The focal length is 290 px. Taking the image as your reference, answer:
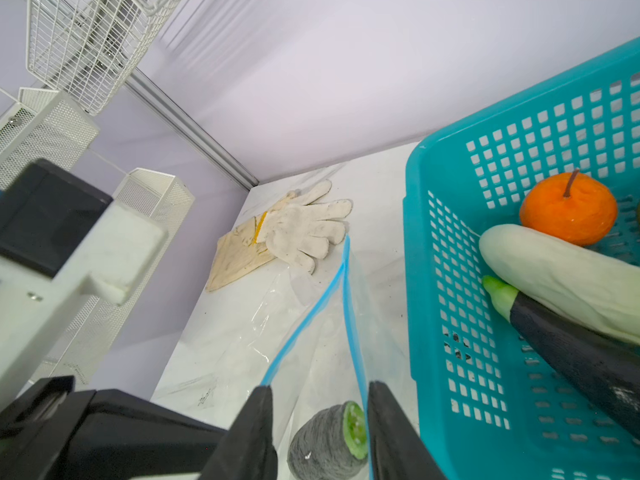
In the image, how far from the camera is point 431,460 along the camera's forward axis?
64mm

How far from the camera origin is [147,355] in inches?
22.47

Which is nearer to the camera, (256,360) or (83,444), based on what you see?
(83,444)

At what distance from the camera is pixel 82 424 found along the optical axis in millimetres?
101

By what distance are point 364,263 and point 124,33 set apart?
0.520 m

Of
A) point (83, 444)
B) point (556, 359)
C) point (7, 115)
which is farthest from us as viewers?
point (7, 115)

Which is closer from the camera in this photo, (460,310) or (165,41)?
(460,310)

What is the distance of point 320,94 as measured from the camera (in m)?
0.464

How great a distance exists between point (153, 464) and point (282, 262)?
15.61 inches

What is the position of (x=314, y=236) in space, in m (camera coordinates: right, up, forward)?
(-0.010, 0.005, 0.465)

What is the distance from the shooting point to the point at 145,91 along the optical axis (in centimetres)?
57.5

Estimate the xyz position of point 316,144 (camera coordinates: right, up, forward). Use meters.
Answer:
(-0.007, 0.179, 0.566)

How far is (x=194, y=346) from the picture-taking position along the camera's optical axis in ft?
1.764

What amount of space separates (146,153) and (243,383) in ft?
1.559

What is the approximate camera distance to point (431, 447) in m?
0.156

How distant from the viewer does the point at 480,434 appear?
0.181 meters

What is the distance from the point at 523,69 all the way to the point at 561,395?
325mm

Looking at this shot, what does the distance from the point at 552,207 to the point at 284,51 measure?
15.33 inches

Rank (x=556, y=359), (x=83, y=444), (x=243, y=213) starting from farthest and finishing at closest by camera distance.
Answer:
(x=243, y=213)
(x=556, y=359)
(x=83, y=444)

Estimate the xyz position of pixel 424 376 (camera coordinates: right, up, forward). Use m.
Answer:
(0.062, -0.077, 0.174)

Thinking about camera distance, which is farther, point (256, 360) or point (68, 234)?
point (256, 360)

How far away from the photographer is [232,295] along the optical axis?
0.541m

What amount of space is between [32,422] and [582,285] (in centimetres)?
28.8
